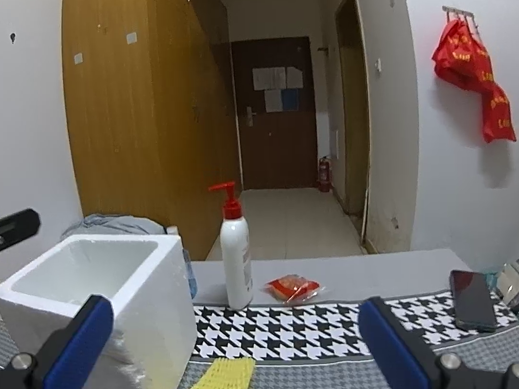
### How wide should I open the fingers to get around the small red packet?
Around 6.9 cm.

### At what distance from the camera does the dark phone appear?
Around 34.2 cm.

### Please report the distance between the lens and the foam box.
Around 22.1 cm.

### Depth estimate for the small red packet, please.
Around 46.2 cm.

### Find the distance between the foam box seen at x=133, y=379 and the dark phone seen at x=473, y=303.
Around 48.9 cm.

